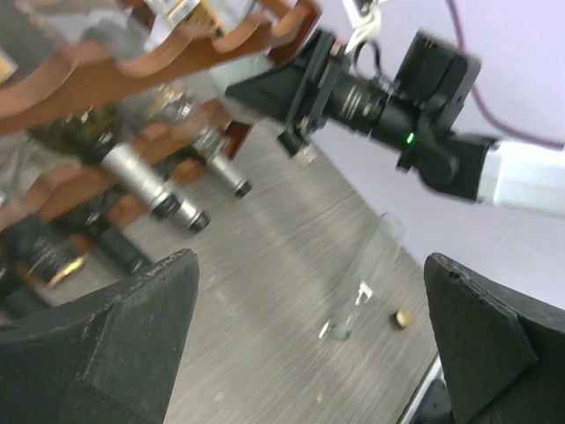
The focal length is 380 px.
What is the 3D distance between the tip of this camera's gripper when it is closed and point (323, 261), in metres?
0.446

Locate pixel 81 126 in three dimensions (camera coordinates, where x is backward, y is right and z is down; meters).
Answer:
(-0.312, -0.156, -0.067)

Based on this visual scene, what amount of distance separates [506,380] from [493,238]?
64.5 centimetres

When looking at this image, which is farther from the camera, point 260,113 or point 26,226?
point 260,113

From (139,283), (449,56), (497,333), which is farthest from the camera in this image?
(449,56)

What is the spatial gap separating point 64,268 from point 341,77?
0.295 m

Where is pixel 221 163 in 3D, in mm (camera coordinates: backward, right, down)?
(-539, -84, -67)

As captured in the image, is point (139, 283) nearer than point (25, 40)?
Yes

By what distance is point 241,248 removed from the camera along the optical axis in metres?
0.527

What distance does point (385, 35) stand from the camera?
0.649 m

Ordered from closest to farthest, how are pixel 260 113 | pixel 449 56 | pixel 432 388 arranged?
1. pixel 449 56
2. pixel 260 113
3. pixel 432 388

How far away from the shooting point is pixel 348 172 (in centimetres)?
75.3

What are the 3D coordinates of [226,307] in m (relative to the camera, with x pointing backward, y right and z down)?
(-0.465, -0.066, 0.115)

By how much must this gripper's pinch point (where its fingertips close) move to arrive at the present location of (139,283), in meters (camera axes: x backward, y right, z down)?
(0.038, -0.051, 0.001)

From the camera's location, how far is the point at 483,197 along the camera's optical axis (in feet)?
1.085

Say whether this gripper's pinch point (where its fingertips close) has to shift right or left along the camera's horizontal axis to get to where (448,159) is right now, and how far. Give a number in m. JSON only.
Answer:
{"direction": "right", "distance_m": 0.141}

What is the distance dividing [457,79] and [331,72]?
0.121m

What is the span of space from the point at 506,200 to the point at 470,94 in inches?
13.49

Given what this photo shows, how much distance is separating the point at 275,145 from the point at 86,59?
1.607 ft

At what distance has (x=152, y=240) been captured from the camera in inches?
18.50

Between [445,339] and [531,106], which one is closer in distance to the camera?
[445,339]

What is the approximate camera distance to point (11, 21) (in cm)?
30.4

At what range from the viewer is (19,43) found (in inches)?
11.81

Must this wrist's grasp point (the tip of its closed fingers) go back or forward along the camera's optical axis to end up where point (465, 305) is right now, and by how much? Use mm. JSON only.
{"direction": "back", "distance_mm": 47}

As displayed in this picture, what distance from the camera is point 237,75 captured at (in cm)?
40.9

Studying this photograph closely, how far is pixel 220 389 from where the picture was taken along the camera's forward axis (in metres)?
0.407

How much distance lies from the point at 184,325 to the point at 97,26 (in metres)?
0.348
